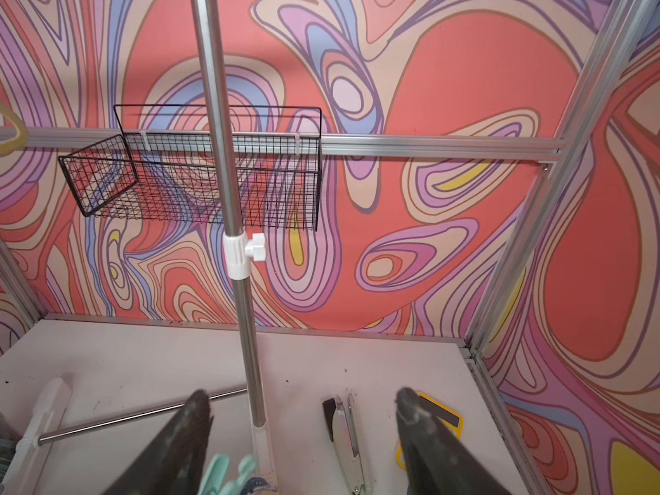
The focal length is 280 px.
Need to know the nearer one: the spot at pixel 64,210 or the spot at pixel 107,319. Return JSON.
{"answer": "spot at pixel 64,210"}
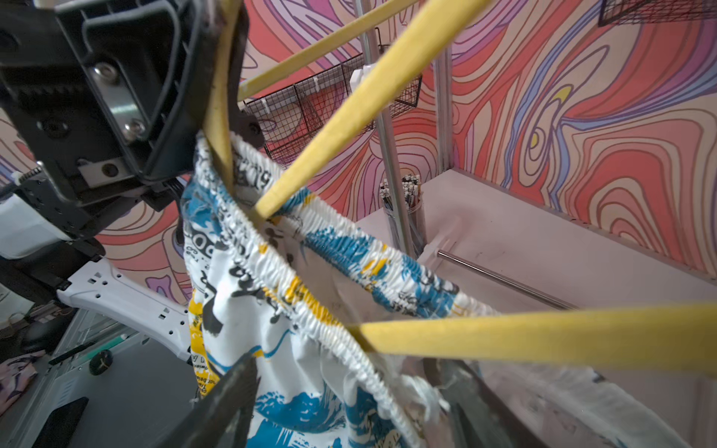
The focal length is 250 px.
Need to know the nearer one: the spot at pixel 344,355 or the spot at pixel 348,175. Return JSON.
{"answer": "spot at pixel 344,355"}
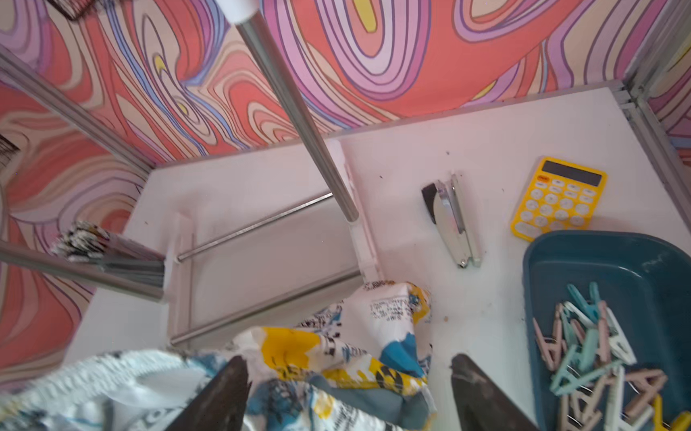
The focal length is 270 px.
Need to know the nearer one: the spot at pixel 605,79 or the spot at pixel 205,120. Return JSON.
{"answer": "spot at pixel 605,79"}
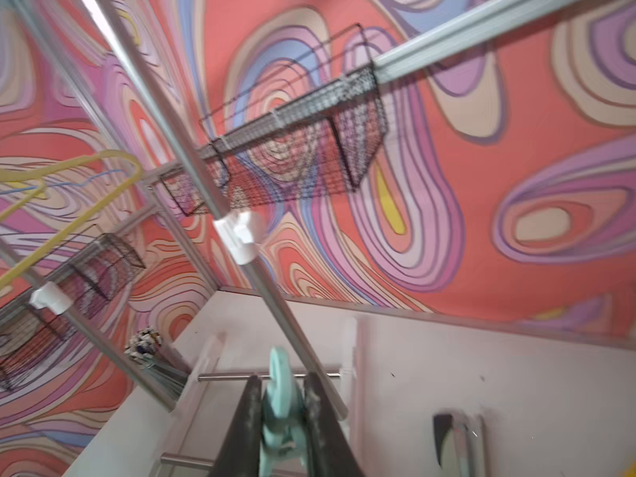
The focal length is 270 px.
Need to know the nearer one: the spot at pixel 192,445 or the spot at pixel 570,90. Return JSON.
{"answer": "spot at pixel 570,90"}
